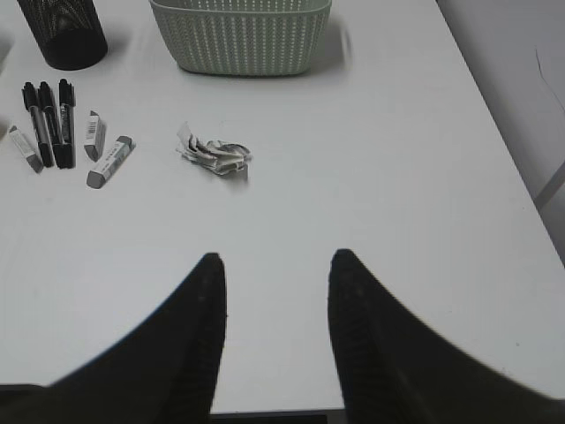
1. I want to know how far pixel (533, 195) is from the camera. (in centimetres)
43.8 centimetres.
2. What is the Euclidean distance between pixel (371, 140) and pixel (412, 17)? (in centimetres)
24.8 centimetres.
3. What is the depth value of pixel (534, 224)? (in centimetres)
39.7 centimetres.
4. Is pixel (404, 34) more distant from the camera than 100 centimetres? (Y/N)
N.
